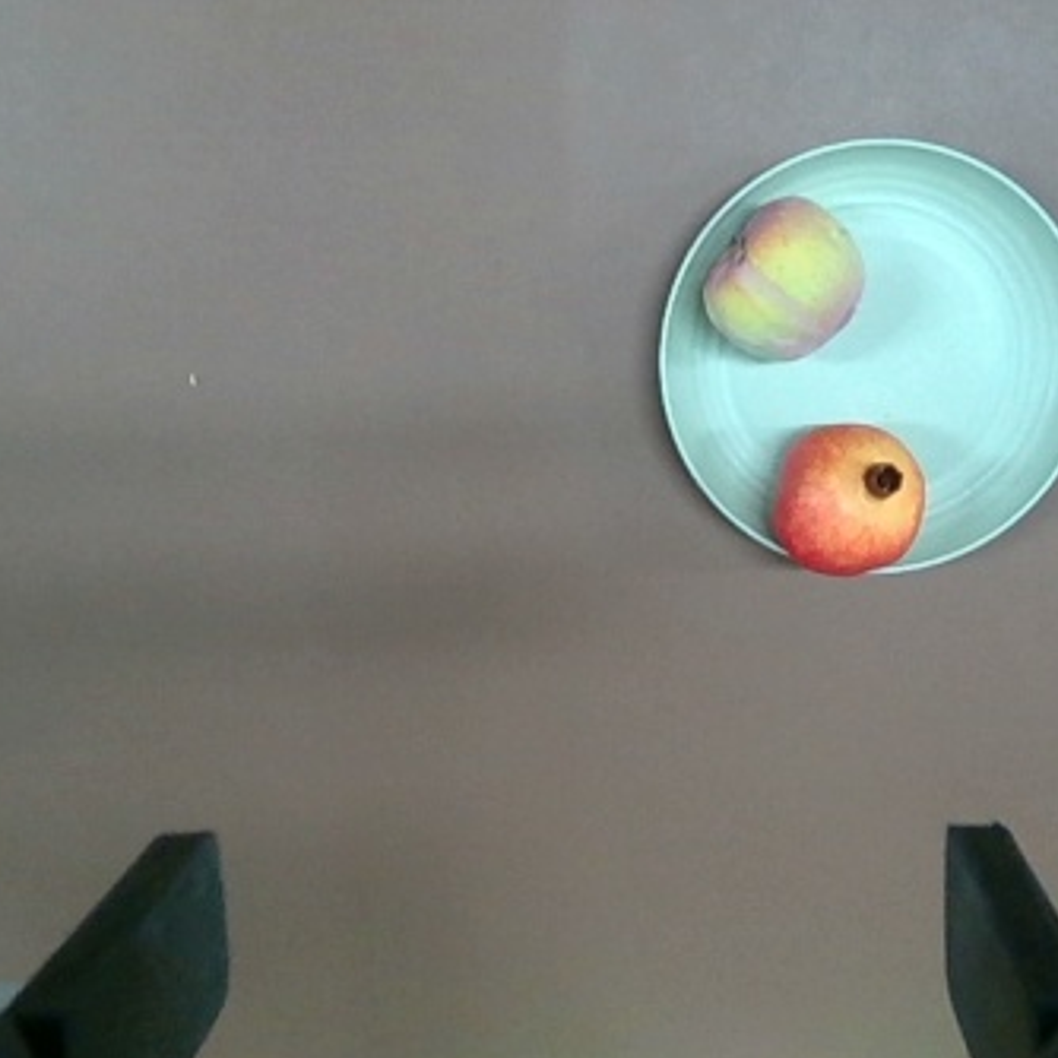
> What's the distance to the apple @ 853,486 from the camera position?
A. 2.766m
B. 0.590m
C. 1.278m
B
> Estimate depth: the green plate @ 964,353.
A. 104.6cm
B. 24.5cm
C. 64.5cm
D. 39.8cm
C
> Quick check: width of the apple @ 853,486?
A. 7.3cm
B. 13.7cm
A
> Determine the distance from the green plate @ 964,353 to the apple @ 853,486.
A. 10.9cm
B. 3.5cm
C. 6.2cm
A
